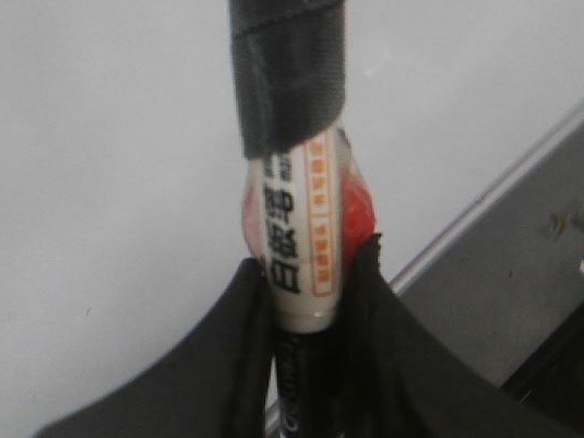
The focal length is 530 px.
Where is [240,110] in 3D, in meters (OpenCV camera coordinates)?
(-0.009, -0.020, 0.096)

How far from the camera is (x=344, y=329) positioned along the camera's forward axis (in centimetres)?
11.1

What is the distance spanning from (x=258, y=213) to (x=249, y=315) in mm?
19

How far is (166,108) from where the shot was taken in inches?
9.34

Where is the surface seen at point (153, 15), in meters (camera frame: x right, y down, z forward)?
(-0.057, -0.083, 0.217)

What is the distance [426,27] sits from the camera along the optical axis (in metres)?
0.276

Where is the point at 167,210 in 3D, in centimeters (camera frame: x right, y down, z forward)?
(-6.0, -0.4, 26.1)

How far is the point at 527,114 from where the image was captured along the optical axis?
13.11 inches

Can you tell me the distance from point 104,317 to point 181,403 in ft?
0.718

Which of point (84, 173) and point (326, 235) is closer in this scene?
point (326, 235)

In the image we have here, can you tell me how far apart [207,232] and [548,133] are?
0.233 metres

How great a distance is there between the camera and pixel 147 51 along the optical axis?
0.730ft

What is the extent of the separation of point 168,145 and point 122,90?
33mm

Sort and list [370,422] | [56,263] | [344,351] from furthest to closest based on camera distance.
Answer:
[56,263] → [344,351] → [370,422]

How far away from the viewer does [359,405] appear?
0.097m

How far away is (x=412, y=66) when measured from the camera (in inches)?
11.19

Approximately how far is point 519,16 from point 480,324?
87.5cm

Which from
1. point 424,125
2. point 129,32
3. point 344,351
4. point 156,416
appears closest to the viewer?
point 156,416

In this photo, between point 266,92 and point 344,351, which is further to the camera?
point 344,351

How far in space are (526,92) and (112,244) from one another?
0.836 ft

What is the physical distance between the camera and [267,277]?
0.109 metres

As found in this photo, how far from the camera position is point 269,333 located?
4.22 inches
